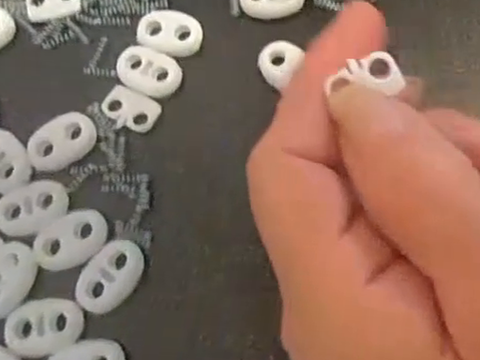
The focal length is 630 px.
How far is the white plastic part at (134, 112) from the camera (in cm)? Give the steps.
Endpoints: (103, 99), (155, 123)
Real size ≈ 1.9 cm
Apparent size = √((155 - 103)² + (123 - 99)²) = 57 px
Depth = focal length × real size / apparent size = 630 × 1.9 / 57 = 21.0 cm
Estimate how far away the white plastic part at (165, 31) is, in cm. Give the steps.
Endpoints: (136, 34), (203, 34)
Real size ≈ 2.3 cm
Apparent size = 203 - 136 = 67 px
Depth = focal length × real size / apparent size = 630 × 2.3 / 67 = 21.6 cm
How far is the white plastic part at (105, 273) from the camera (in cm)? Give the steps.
Endpoints: (139, 247), (80, 307)
Real size ≈ 2.5 cm
Apparent size = √((139 - 80)² + (307 - 247)²) = 84 px
Depth = focal length × real size / apparent size = 630 × 2.5 / 84 = 18.8 cm
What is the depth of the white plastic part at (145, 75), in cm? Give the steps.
Endpoints: (117, 58), (180, 85)
Real size ≈ 2.3 cm
Apparent size = √((180 - 117)² + (85 - 58)²) = 69 px
Depth = focal length × real size / apparent size = 630 × 2.3 / 69 = 21.0 cm
